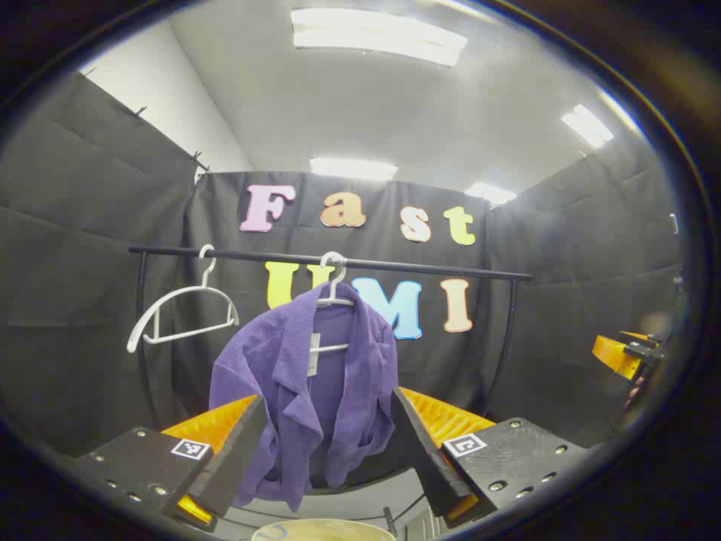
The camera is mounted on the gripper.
the black rail near (410,267) depth from viewpoint ... 18.2 inches
sensor-to-point (179,309) distance ... 34.6 inches
range point (397,138) to point (310,415) ... 109.1 inches
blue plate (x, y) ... no blue plate in view
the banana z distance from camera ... no banana in view
the purple shirt distance to camera ... 16.7 inches
